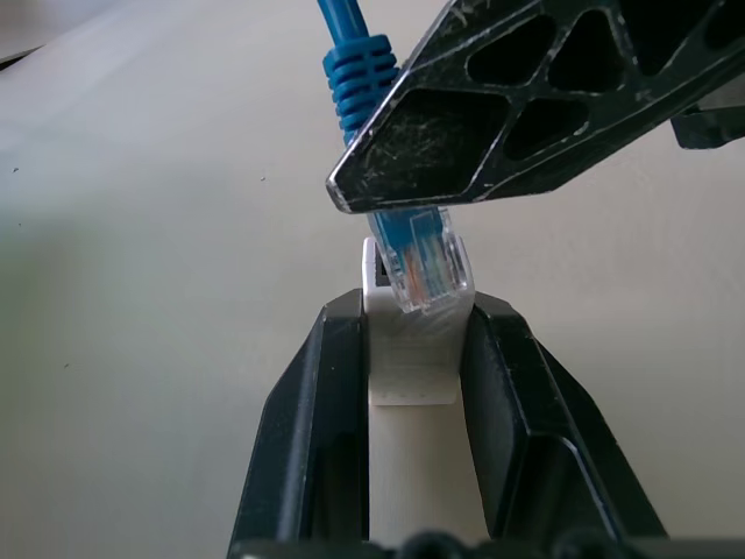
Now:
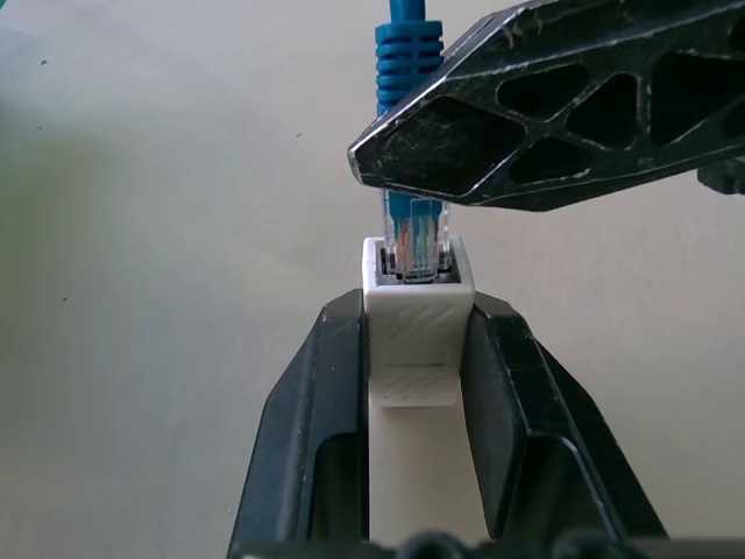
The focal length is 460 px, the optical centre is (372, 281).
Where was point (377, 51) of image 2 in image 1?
moved
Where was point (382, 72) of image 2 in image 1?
moved
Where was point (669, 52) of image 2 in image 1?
out of view
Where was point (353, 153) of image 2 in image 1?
moved
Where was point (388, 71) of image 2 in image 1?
moved
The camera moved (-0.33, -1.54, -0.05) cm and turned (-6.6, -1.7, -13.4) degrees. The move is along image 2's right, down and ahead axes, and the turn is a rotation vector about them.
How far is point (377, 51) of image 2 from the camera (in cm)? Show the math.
In image 1: it moved, so can't triangulate
Depth by eye ≈ 7.3 cm
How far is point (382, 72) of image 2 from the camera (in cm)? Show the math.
In image 1: it moved, so can't triangulate
Depth by eye ≈ 7.3 cm
